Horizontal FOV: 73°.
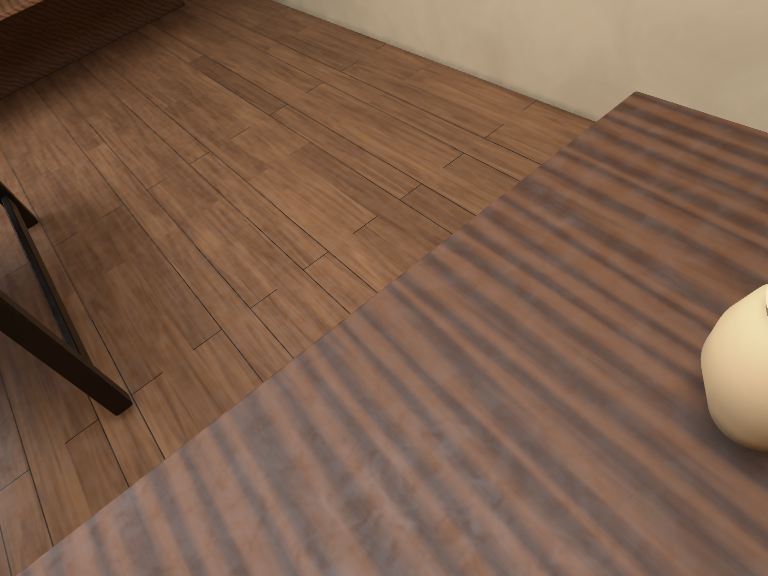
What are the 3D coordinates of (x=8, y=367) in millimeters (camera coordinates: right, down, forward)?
(-1521, 322, 2119)

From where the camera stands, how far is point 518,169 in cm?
222.0

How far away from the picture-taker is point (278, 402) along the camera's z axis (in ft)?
2.63

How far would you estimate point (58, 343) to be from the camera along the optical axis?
1570 millimetres

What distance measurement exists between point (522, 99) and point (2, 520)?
2661mm

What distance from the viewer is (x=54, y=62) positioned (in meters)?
4.01

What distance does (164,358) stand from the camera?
1.97 metres

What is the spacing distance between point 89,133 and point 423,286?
3204 mm

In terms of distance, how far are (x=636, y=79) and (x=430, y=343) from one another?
1763 mm

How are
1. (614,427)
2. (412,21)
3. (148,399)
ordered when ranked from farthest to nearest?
1. (412,21)
2. (148,399)
3. (614,427)

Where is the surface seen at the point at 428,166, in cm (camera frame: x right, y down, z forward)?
(20.1, -54.8, 236.0)

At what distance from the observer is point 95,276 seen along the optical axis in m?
2.37

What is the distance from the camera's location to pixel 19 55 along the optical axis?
12.663 ft

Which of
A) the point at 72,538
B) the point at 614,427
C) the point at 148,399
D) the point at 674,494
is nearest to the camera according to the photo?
the point at 674,494

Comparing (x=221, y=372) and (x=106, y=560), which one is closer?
(x=106, y=560)

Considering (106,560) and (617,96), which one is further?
(617,96)

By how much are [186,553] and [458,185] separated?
1.83 m

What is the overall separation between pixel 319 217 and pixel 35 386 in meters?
1.30

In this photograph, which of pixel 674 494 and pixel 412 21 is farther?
pixel 412 21

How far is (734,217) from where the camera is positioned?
2.755 feet

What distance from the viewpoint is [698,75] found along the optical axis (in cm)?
183.3

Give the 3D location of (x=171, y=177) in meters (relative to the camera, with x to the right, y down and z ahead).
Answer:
(-1.119, -0.582, 2.753)

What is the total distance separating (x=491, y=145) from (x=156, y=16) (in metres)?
3.42
